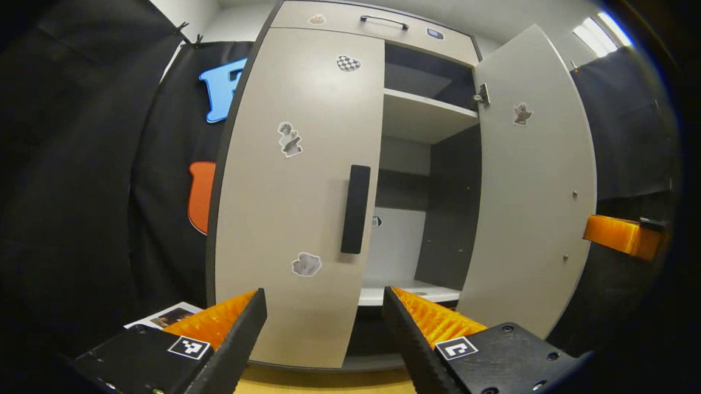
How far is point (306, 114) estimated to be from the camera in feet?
1.164

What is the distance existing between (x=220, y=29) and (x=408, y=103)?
1180 mm

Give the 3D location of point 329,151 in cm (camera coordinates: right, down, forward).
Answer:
(-3.2, -8.1, 36.0)

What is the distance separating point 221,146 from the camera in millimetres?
324

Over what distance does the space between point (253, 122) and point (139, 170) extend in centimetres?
65.1

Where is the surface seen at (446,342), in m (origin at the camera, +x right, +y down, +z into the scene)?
(0.040, 0.067, 0.072)

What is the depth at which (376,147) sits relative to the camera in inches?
14.66

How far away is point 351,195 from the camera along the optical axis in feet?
1.093

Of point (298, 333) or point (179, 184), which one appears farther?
point (179, 184)

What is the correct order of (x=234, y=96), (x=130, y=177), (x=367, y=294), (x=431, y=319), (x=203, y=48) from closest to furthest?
(x=431, y=319) < (x=234, y=96) < (x=367, y=294) < (x=130, y=177) < (x=203, y=48)

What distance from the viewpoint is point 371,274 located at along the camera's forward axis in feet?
2.332

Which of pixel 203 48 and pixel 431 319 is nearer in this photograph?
pixel 431 319

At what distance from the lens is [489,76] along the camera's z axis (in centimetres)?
38.2

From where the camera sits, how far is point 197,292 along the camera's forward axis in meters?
0.685

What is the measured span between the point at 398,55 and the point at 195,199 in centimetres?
80.5

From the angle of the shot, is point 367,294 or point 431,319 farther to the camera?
point 367,294

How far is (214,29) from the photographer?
2.554ft

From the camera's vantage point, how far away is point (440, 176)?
2.101 feet

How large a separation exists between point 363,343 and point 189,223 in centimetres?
72.2

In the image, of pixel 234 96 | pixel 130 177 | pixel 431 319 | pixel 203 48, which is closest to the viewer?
pixel 431 319

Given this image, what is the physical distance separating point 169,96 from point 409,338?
1.064 m

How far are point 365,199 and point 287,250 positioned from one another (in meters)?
0.149

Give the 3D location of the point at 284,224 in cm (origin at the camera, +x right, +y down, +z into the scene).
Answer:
(-9.9, 4.9, 34.6)
